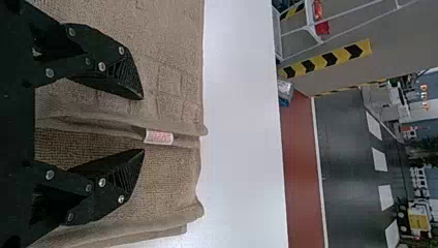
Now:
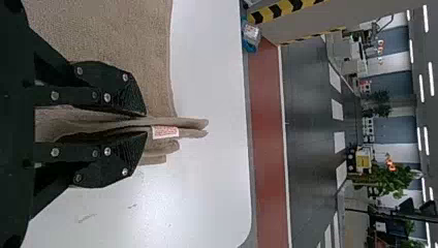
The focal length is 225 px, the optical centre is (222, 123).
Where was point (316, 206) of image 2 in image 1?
out of view
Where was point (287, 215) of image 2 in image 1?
out of view
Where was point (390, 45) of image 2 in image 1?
[435, 90]
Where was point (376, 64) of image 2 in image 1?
[420, 109]
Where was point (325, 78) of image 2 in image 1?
[363, 125]
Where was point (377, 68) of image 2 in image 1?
[422, 113]
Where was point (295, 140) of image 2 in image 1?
[334, 196]
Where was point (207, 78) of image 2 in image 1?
[242, 194]
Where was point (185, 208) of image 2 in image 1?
out of view
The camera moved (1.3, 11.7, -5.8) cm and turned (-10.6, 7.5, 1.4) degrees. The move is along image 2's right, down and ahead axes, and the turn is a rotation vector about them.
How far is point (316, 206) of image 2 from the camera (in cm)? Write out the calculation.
In image 1: out of view, so can't triangulate
Depth by eye ≈ 412.0 cm
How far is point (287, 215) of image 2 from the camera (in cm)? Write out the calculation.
In image 1: out of view, so can't triangulate
Depth by eye ≈ 290.6 cm
